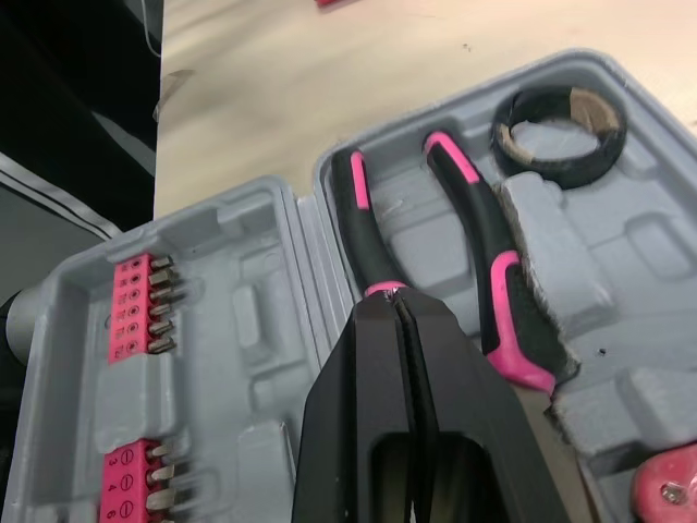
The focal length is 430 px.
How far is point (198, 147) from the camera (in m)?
0.242
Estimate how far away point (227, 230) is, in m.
0.183
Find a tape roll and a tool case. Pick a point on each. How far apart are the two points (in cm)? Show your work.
Tape roll: at (538, 104), depth ≈ 16.7 cm
Tool case: at (269, 291), depth ≈ 16.7 cm
Difference in the image plane ≈ 12.8 cm
Depth difference = 16.7 − 16.7 = 0.0 cm
Distance = √(difference in the image plane² + depth difference²) = √(12.8² + 0.0²) = 12.8 cm
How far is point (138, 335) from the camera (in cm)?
16.1
